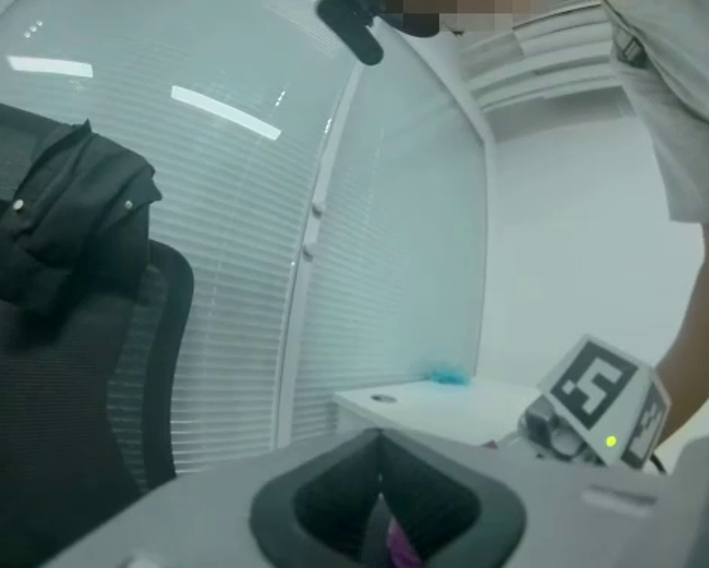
From where this photo was taken, how far away is the spot at (417, 185)? Answer in a sentence.
The spot at (417, 185) appears at a camera distance of 84.5 centimetres.

camera to the spot at (267, 315) distance pls
Answer in a sentence.
The camera is separated from the spot at (267, 315) by 47.5 centimetres.

The spot at (287, 153) vs the spot at (504, 227), which is nearer the lens? Answer in a sentence.
From the camera's viewpoint, the closer of the spot at (287, 153) and the spot at (504, 227) is the spot at (287, 153).

How far is it from the spot at (267, 315) over to the spot at (287, 153)? Answer in a sentence.
Between the spot at (267, 315) and the spot at (287, 153), the distance is 39.0 centimetres.

How far from the spot at (492, 236) is the spot at (267, 381)? Answer in a sentence.
The straight-line distance between the spot at (267, 381) and the spot at (492, 236) is 146.6 centimetres.

I want to know how far the spot at (357, 319) is from the camera. Answer in a sentence.
The distance between the lens and the spot at (357, 319) is 62.1 centimetres.

In terms of distance to the camera, which is greater: the spot at (492, 236) or the spot at (267, 381)? Answer in a sentence.
Between the spot at (492, 236) and the spot at (267, 381), the more distant from the lens is the spot at (492, 236).

